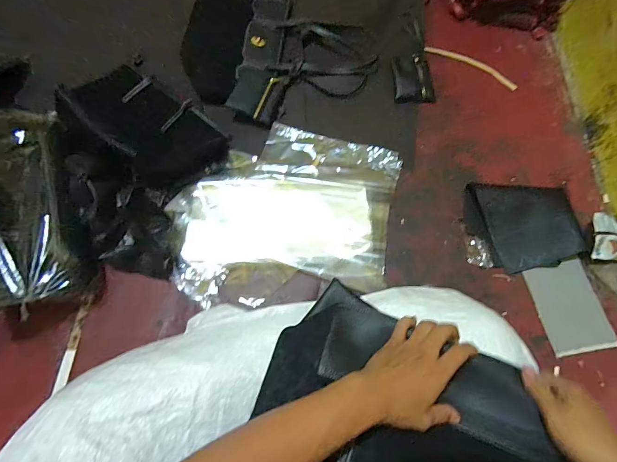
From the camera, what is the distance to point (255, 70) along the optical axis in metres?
0.849

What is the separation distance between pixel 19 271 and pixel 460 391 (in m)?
0.687

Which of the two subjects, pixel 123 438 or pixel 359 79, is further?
pixel 359 79

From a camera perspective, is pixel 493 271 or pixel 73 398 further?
pixel 493 271

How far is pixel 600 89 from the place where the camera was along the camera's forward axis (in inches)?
30.24

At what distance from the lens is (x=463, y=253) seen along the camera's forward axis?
0.691m

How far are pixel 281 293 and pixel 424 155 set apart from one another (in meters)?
0.447

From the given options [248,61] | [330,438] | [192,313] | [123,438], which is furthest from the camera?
[248,61]

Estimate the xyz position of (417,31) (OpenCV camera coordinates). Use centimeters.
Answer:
(29.8, -53.8, 88.1)

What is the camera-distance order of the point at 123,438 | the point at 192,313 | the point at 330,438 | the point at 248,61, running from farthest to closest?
the point at 248,61 > the point at 192,313 > the point at 123,438 > the point at 330,438

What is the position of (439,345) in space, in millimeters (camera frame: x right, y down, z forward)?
(158, 136, 407)

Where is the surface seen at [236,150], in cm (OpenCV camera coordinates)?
(-15.6, -18.4, 77.6)

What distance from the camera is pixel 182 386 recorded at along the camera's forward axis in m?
0.442

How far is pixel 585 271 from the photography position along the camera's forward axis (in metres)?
0.677

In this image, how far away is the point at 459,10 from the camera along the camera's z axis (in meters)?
0.973

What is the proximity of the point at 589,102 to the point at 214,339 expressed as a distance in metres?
1.010

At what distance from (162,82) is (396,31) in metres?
0.587

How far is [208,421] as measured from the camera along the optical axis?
1.421 ft

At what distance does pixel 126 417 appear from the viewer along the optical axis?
16.31 inches

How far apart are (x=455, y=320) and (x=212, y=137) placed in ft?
1.978

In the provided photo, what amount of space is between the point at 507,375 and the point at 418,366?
0.416 feet

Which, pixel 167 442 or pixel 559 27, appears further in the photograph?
pixel 559 27

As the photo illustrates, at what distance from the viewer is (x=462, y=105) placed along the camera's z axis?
0.848 meters
